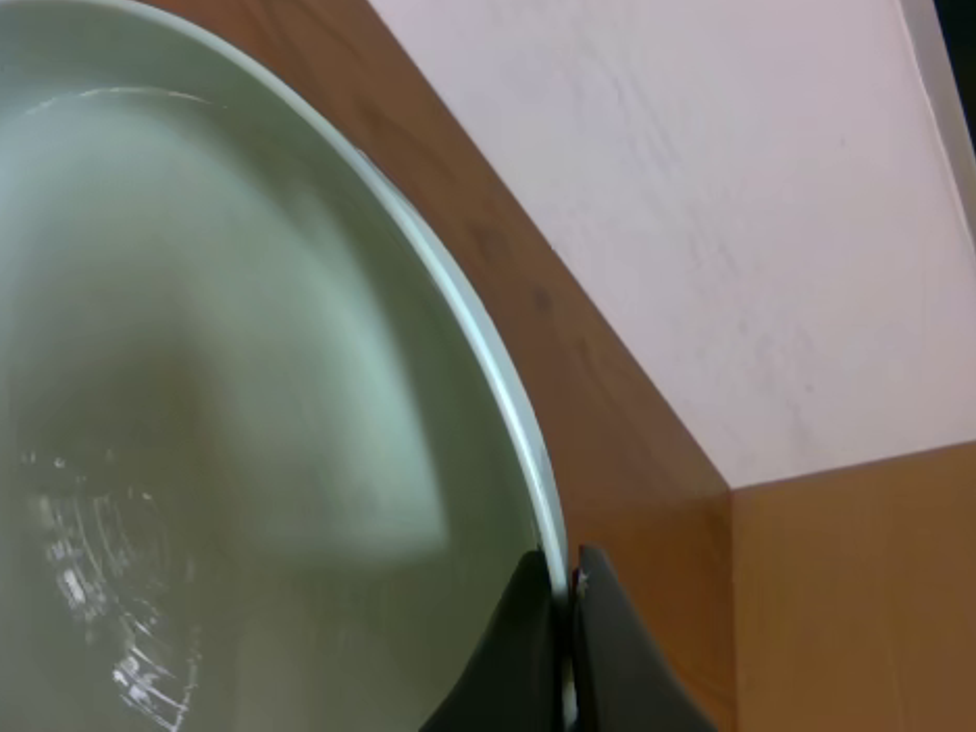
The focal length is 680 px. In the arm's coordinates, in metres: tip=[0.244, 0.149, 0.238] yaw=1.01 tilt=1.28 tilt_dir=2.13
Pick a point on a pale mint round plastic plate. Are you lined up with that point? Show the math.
Pale mint round plastic plate: pixel (198, 400)
Going straight down, the gripper lands at: (178, 667)
Gap right in the image ≈ -0.027 m (measured parallel to the ground, though from here the point appears right of the landing spot)
Gap up in the image ≈ 0.041 m
Image right, in the arm's axes = (cos(yaw), sin(yaw)) = (cos(1.01), sin(1.01)) = (0.532, 0.847)
Image up, in the arm's axes = (-sin(yaw), cos(yaw)) = (-0.847, 0.532)
Move = gap right · image right + gap up · image up = -0.027 · (0.532, 0.847) + 0.041 · (-0.847, 0.532) = (-0.049, -0.001) m
Goal = tip + move = (0.244, 0.149) + (-0.049, -0.001) = (0.195, 0.148) m
Length of the move = √((-0.049)² + (-0.001)²) = 0.049 m
Lined up (within 0.02 m)? 0.049 ≥ 0.02, so no
